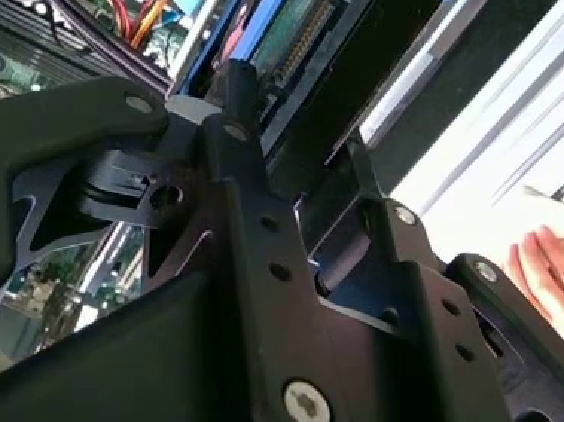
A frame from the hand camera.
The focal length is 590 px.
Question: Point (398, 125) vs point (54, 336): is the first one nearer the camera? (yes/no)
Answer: Yes.

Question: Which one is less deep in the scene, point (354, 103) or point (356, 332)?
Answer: Point (356, 332).

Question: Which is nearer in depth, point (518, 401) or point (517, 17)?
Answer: Point (518, 401).

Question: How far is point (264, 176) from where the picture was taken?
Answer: 10.6 cm.

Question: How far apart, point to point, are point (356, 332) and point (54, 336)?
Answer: 41.0 cm.

